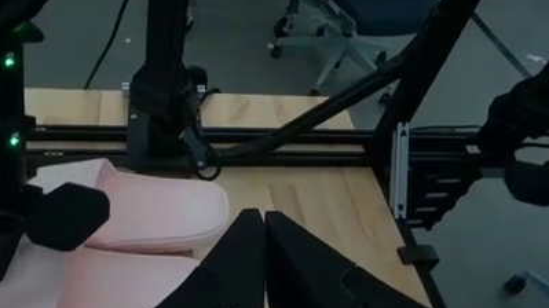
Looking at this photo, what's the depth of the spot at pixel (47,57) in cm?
222

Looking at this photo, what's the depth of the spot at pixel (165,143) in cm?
69

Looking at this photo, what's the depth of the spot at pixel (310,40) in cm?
276

